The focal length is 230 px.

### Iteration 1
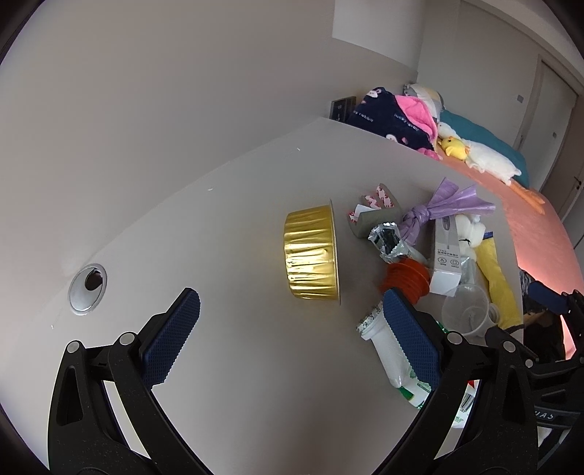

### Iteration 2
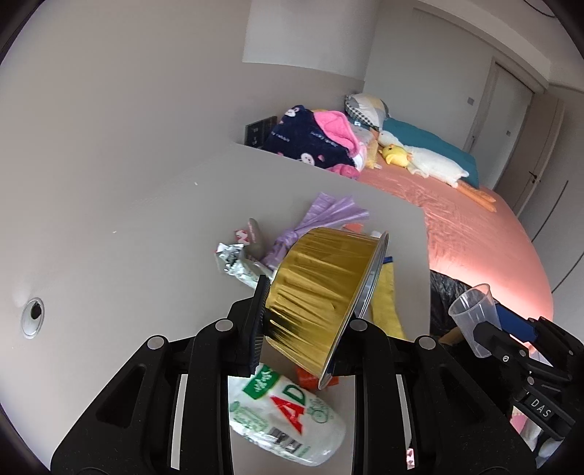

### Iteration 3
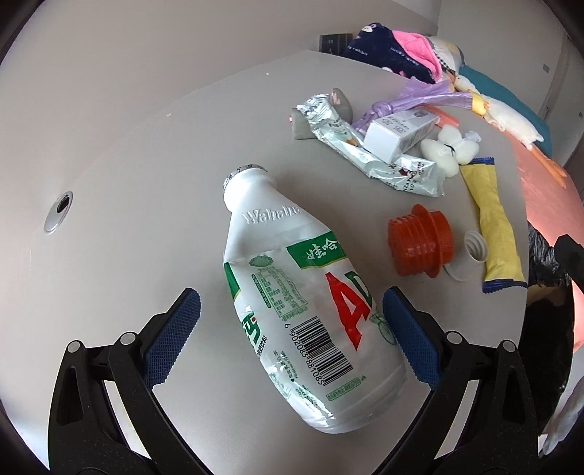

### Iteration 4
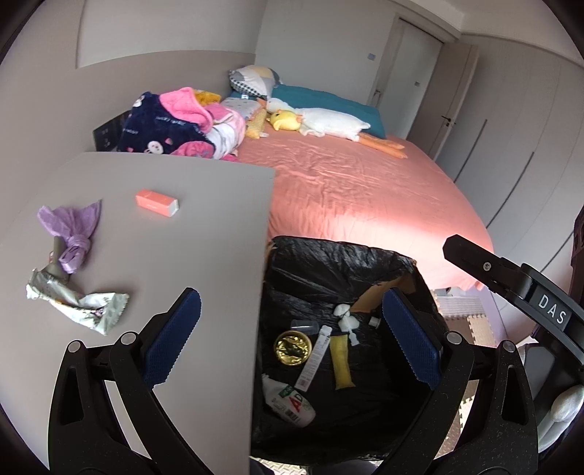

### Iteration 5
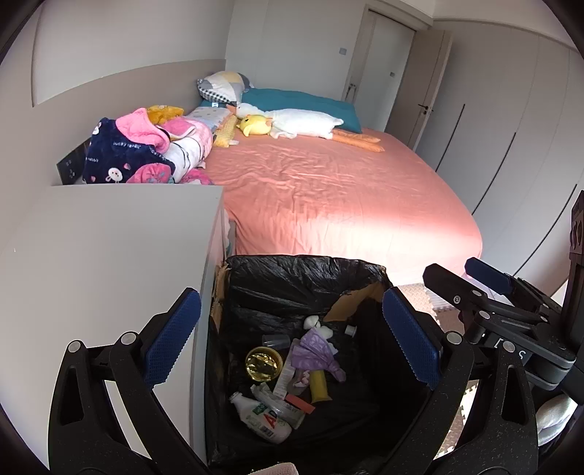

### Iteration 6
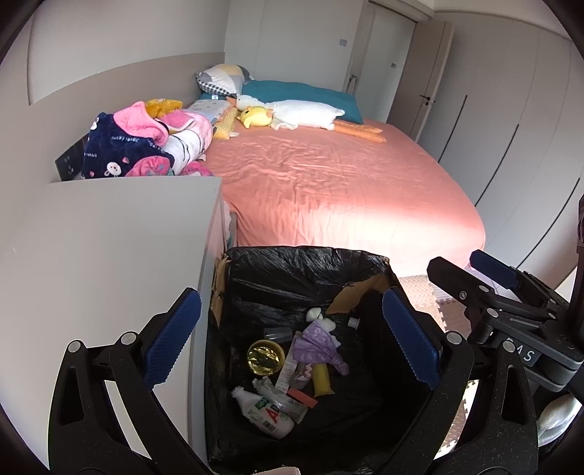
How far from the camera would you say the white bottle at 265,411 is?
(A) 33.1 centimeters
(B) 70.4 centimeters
A
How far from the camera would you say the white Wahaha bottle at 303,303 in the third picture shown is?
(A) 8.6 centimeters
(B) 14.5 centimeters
A
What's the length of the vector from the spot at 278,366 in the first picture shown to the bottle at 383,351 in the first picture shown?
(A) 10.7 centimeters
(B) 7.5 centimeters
B
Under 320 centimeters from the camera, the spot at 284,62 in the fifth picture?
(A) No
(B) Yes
B
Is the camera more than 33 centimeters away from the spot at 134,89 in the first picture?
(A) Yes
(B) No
B
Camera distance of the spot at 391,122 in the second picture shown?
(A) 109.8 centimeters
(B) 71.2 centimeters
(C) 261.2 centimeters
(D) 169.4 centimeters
D
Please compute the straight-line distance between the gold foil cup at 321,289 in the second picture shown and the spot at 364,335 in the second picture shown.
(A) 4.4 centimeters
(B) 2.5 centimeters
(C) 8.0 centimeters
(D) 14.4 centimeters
B
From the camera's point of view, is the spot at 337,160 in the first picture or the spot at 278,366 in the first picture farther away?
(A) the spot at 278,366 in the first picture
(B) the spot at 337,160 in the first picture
B
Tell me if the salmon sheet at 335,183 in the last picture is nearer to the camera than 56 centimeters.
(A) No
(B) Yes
A
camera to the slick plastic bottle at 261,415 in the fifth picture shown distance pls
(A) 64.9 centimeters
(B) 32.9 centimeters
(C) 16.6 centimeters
B
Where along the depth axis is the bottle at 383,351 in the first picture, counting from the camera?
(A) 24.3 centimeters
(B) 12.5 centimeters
B
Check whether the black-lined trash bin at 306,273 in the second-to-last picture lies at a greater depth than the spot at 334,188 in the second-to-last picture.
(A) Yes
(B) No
B
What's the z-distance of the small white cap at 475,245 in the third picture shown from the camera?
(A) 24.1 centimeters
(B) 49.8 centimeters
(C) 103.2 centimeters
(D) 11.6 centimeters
D
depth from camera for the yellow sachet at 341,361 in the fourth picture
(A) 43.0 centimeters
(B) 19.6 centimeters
A
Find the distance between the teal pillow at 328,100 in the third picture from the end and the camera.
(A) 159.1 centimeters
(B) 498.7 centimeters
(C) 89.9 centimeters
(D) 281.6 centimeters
A
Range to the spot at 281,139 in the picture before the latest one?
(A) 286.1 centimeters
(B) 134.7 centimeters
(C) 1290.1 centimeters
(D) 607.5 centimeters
B
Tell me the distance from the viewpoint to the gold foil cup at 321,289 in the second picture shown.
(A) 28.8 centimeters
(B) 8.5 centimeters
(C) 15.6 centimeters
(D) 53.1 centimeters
B
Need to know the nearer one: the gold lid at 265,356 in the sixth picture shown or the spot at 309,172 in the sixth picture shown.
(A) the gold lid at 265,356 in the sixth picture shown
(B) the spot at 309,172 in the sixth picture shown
A
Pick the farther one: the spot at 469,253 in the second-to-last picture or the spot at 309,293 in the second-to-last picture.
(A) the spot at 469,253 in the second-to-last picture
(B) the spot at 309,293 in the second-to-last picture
A
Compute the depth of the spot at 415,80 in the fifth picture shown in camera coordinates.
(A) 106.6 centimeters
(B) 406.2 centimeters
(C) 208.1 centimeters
C
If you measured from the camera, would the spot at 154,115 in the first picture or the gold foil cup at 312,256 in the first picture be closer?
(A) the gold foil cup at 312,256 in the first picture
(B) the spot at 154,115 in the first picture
A
